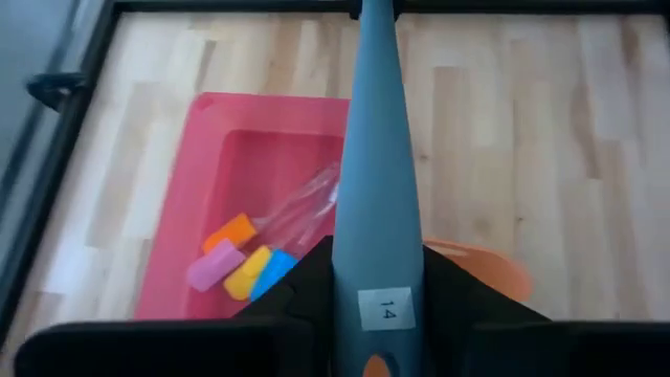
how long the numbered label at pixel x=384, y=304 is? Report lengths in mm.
It's 12 mm long.

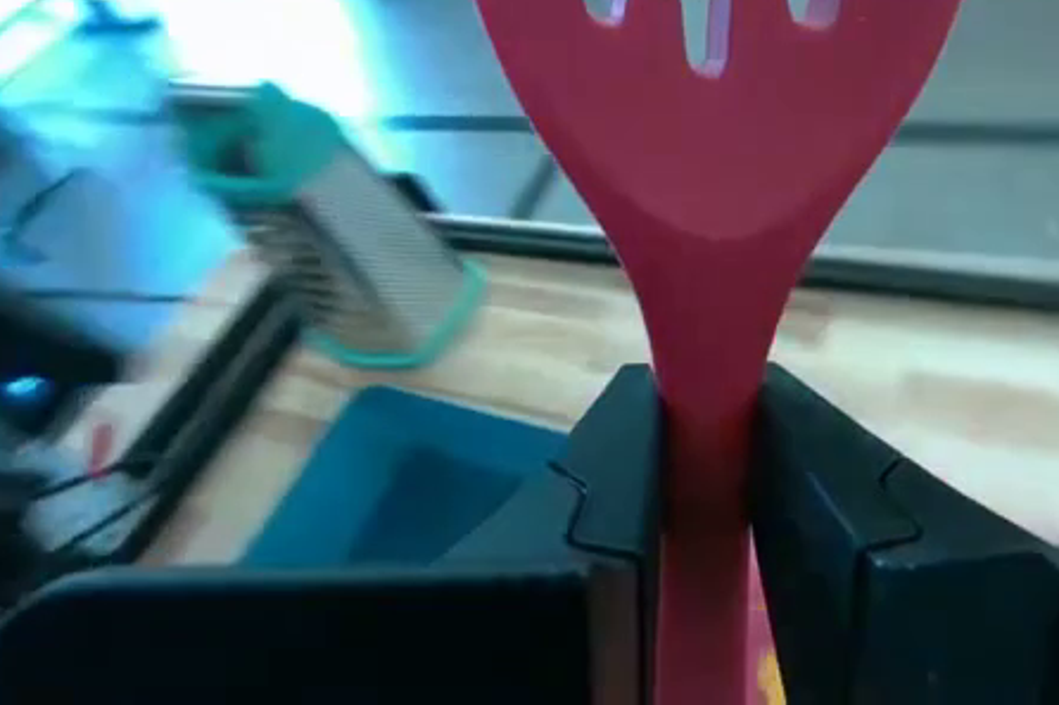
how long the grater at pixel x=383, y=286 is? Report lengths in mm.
It's 260 mm long.

